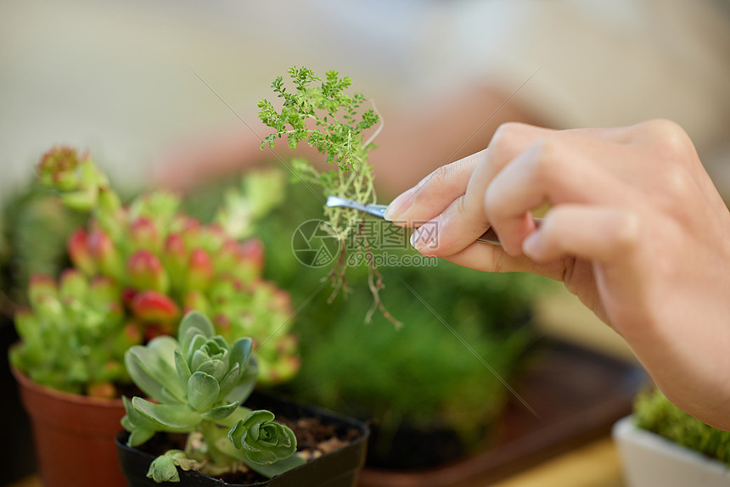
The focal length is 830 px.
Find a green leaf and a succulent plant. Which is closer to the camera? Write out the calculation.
Green leaf: pixel (167, 415), depth ≈ 26.5 cm
Succulent plant: pixel (177, 259), depth ≈ 33.6 cm
Compare the depths: 26.5 < 33.6
Closer to the camera: green leaf
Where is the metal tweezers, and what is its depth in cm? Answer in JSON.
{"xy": [381, 213], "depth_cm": 29.2}
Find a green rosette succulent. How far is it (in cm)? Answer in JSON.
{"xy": [203, 403], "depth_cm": 26.5}
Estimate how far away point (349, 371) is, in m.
0.425
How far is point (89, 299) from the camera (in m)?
0.328
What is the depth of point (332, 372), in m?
0.424
